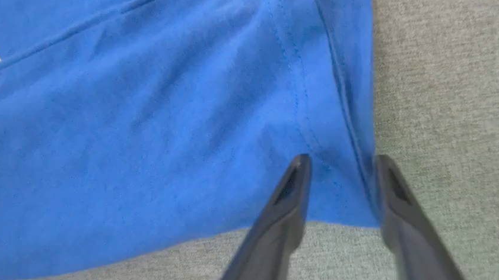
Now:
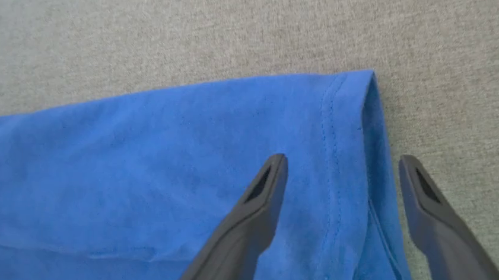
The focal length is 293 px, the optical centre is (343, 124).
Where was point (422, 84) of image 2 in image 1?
out of view
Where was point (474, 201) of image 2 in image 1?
[459, 74]
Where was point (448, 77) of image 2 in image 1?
out of view
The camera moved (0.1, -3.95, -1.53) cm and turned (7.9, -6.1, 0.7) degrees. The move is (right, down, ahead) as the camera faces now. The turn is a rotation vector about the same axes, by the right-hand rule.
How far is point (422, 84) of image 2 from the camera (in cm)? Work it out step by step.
Match in image 1: out of view, so can't triangulate
Depth by eye ≈ 14.5 cm
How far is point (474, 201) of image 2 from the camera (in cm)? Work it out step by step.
Match in image 1: (459, 74)
Lens distortion: small
With the camera's turn undone = (459, 74) rotated by (-7.9, 6.1, -0.7) degrees = (494, 112)
Shift in y = 112 - 201 = -89 px
Pixels from centre = 112 - 124 = -12 px
Depth = (focal length × move down - pixels from centre × move ahead) / shift = (293 × (-3.95) - (-12) × (-1.53)) / (-89) = (-1157.35 - 18.36) / (-89) = -1175.71 / (-89) = 13.2 cm
